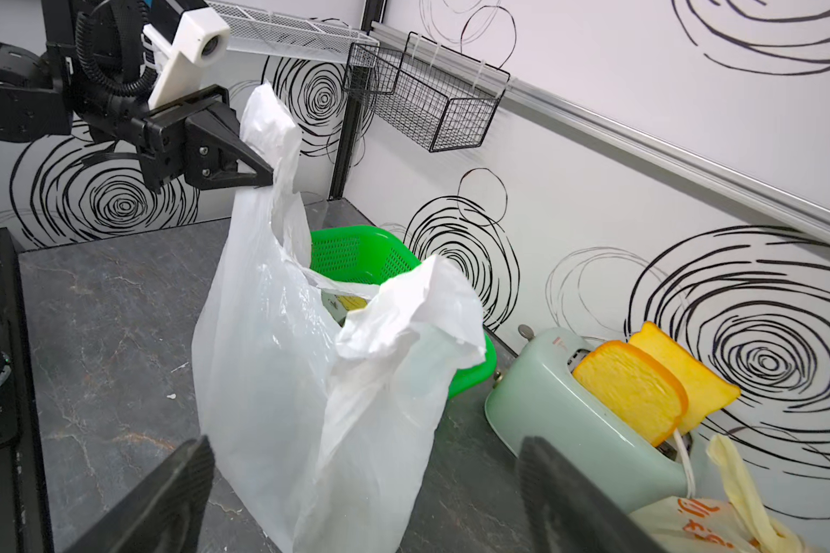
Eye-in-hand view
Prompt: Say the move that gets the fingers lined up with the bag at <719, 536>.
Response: Right 12.4 inches, down 10.7 inches.

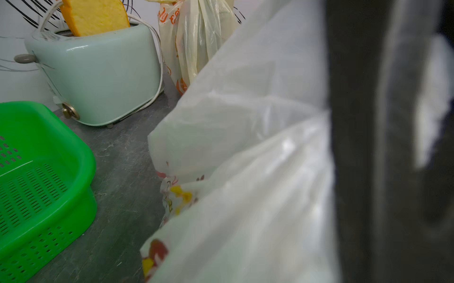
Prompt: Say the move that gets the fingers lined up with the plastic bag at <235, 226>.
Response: Right 0.2 inches, up 1.1 inches.

